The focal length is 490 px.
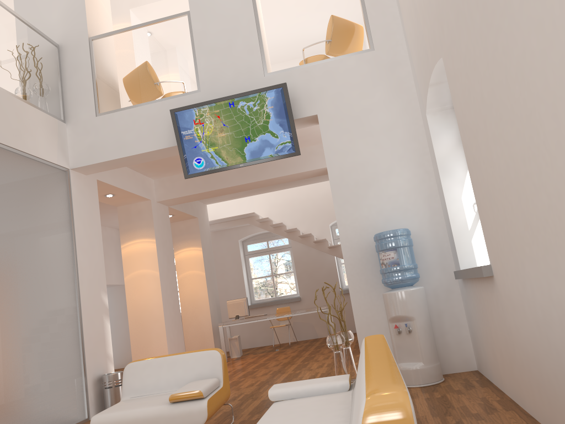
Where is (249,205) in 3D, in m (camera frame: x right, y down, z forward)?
(-0.84, -0.17, 12.29)

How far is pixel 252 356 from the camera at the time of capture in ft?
32.1

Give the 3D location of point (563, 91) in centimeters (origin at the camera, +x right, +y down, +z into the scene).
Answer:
(106, -45, 184)

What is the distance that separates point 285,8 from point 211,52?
1038mm

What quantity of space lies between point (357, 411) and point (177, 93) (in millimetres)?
5058

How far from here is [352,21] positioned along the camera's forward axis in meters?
5.71

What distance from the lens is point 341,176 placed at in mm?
5442

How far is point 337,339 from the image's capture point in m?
5.16

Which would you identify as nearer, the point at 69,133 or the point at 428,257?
the point at 428,257

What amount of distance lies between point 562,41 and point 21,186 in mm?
5124

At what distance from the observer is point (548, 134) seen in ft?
6.72

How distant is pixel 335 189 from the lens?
544 centimetres

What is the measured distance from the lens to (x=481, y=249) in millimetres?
4764

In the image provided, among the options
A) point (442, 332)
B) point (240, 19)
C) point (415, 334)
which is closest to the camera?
point (415, 334)

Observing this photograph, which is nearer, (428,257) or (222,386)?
(222,386)

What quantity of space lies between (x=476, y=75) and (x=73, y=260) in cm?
489

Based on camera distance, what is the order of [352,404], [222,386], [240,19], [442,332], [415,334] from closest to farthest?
[352,404] → [222,386] → [415,334] → [442,332] → [240,19]

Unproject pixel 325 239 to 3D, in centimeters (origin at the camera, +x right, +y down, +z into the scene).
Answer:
(93, 60, 1068)

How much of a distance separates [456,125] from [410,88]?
75cm

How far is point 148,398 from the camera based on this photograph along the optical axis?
4083 millimetres

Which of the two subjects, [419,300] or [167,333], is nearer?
[419,300]

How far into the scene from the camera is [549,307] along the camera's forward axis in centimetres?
245

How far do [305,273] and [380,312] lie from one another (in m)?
6.65
